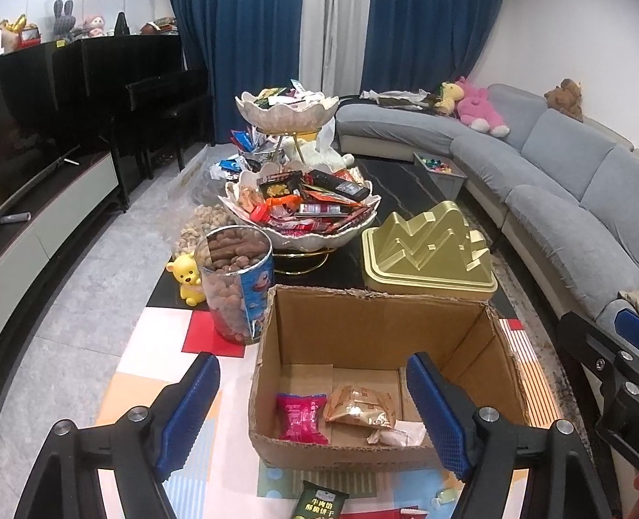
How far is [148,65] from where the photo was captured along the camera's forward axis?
1.54 metres

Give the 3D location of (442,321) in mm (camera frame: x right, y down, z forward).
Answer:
(134, 65, 292)

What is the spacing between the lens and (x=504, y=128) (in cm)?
169.4

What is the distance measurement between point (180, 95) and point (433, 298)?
84.13 inches

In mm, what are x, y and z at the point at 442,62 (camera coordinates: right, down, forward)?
(1090, -1756, 1982)

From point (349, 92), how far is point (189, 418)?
103.58 inches

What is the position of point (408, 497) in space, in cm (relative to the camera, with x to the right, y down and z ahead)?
(10.4, 26.6, 23.7)

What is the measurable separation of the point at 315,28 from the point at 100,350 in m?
2.52

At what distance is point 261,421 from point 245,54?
99.16 inches

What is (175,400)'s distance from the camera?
75 millimetres

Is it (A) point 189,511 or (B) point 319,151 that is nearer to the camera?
(A) point 189,511

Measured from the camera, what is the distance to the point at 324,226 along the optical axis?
0.48m

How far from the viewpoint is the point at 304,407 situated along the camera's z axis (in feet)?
0.95

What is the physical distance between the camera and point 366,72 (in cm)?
210.5

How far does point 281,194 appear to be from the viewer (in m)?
0.54

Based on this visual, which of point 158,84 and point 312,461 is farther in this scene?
point 158,84

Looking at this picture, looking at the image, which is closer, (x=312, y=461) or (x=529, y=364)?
(x=312, y=461)

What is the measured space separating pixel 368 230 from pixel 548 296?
929 mm

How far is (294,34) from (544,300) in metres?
2.44

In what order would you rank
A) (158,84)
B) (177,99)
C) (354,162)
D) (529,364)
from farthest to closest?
(177,99) → (158,84) → (354,162) → (529,364)

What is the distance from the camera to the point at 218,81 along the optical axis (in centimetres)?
200.4

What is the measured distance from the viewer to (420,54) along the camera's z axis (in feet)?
6.47

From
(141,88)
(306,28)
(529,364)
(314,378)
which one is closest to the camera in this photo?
(314,378)
